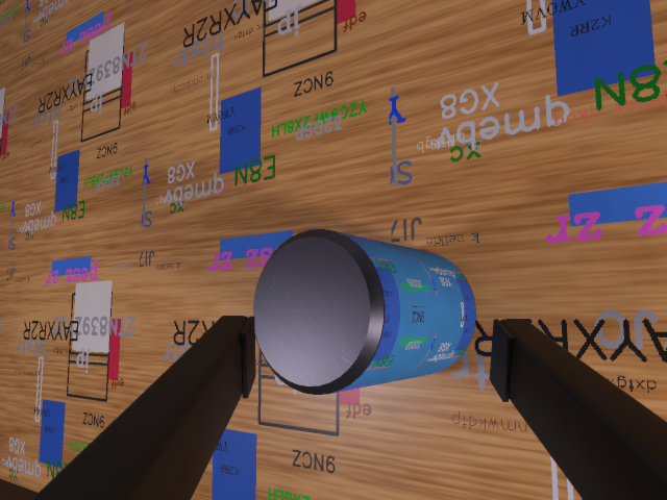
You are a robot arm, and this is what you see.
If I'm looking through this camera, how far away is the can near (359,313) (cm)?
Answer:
Around 22.5 centimetres
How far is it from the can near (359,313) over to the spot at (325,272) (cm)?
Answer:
Around 2.5 centimetres
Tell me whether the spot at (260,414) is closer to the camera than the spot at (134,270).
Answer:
Yes
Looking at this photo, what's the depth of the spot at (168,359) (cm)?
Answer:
Around 46.3 centimetres
